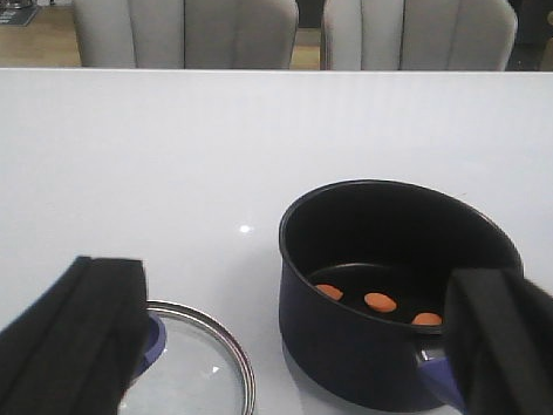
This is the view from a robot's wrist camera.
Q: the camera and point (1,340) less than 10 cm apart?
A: Yes
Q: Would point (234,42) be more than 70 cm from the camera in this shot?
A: Yes
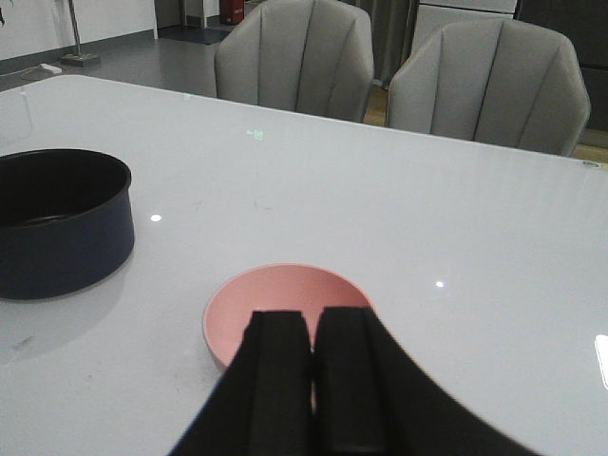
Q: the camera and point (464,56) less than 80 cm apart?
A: No
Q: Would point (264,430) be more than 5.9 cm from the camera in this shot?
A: Yes
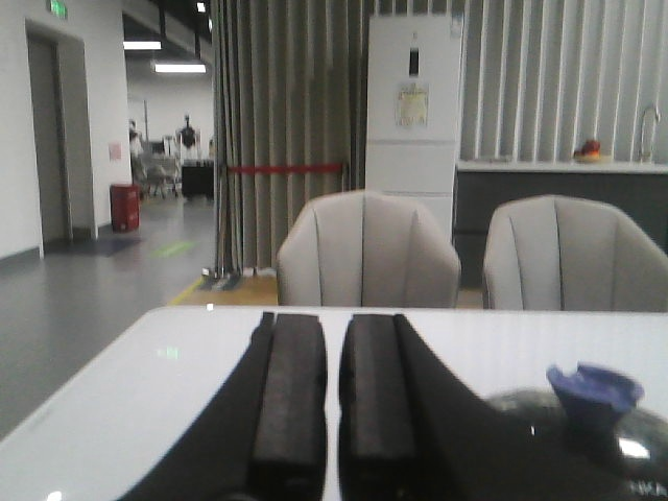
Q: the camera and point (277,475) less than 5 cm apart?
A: No
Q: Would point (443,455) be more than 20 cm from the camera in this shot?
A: No
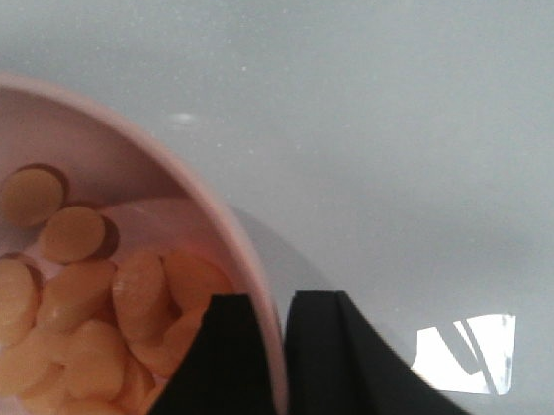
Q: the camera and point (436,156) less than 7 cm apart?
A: No
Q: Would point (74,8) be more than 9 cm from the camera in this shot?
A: Yes
